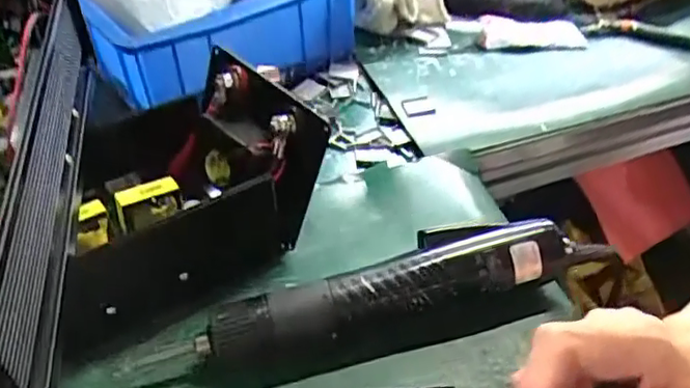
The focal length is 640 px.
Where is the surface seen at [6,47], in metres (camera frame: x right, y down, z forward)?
(-0.181, -0.079, 0.360)

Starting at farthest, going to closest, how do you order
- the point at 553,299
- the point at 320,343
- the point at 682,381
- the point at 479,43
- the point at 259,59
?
the point at 479,43 > the point at 259,59 > the point at 553,299 > the point at 320,343 > the point at 682,381

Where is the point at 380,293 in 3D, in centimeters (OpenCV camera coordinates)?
(1.8, 5.1, 32.7)

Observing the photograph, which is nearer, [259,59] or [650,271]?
[259,59]

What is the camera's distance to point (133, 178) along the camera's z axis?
0.39 metres

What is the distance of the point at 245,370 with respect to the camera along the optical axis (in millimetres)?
320

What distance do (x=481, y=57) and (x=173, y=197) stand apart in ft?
0.96

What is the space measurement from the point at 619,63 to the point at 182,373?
1.416 feet

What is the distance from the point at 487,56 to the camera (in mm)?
537

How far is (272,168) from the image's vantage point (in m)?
0.36

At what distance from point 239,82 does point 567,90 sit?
0.977 ft

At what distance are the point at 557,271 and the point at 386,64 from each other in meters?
0.25

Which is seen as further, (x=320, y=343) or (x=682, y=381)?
(x=320, y=343)

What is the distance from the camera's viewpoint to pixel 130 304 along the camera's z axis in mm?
340

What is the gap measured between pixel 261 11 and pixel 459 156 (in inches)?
6.64

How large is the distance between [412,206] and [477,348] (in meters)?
0.11

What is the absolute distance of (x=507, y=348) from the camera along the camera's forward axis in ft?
1.11

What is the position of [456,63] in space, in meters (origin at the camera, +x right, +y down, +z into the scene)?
(0.094, -0.109, 0.532)

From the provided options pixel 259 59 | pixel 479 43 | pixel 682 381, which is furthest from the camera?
pixel 479 43

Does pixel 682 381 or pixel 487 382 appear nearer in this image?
pixel 682 381

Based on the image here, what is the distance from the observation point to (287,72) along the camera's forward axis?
0.51 meters

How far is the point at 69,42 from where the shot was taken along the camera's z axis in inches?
14.21

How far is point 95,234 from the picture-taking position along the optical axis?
13.97 inches
